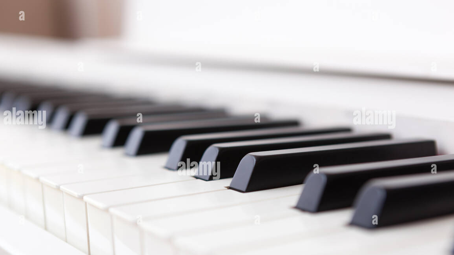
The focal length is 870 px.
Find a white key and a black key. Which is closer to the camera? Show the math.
White key: at (170, 208), depth: about 29.8 cm
Black key: at (318, 155), depth: about 33.4 cm
Compare the depths: 29.8 < 33.4
Closer to the camera: white key
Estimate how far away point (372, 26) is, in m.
0.386
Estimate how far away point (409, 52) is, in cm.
36.7
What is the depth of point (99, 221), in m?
0.310
